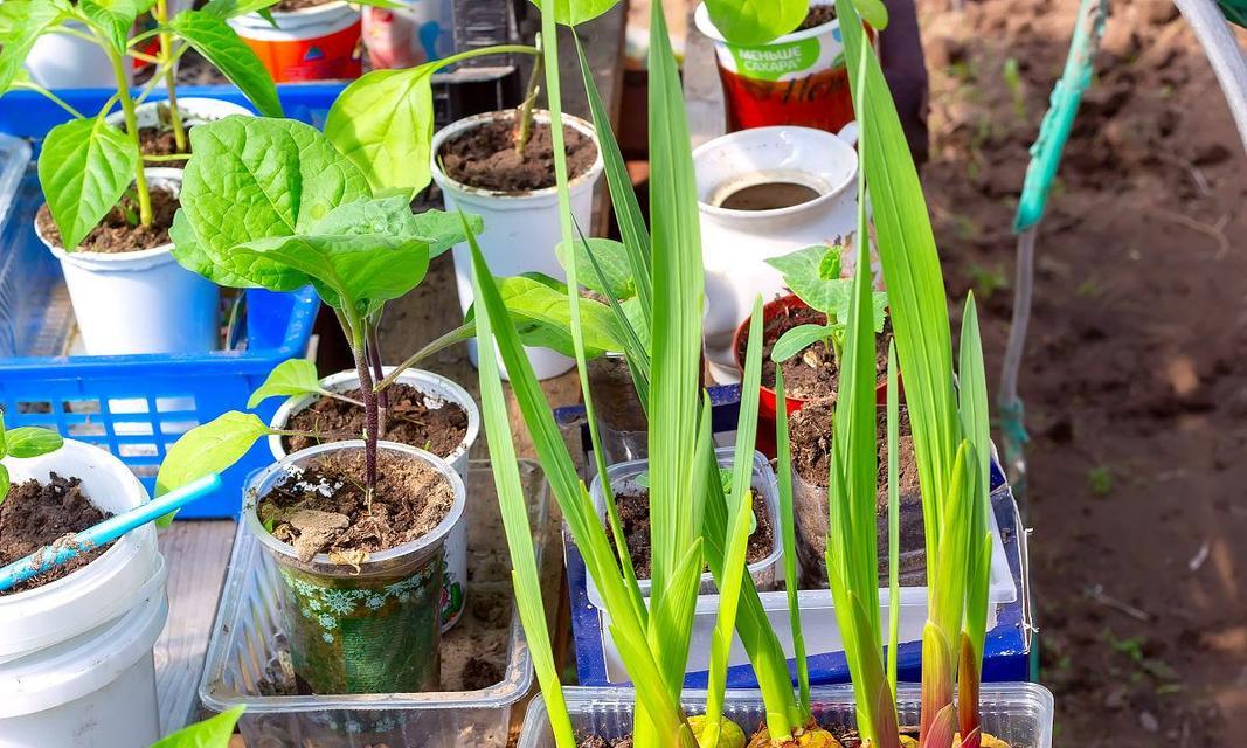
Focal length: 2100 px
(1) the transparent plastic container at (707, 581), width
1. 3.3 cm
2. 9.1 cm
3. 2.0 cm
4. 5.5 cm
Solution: 2
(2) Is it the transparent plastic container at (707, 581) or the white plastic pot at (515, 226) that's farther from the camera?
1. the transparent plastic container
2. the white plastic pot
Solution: 2
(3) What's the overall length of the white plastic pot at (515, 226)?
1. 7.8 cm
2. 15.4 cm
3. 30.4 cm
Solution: 2
